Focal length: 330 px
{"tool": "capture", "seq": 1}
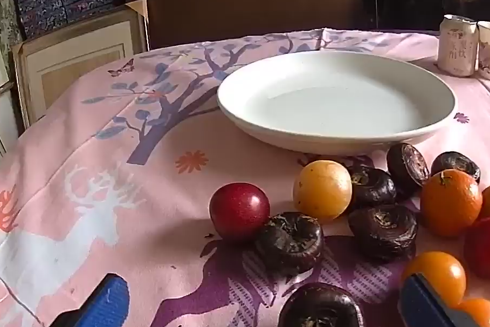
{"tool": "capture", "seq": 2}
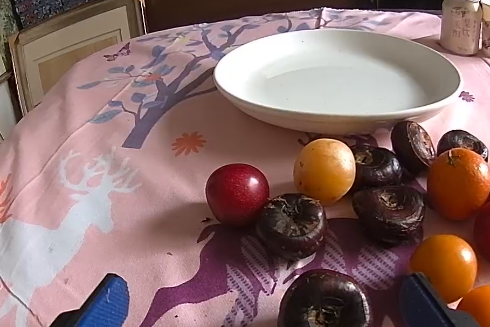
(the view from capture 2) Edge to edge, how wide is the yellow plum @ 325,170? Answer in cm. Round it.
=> 4 cm
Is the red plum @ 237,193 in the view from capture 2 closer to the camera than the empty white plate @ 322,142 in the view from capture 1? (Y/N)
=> Y
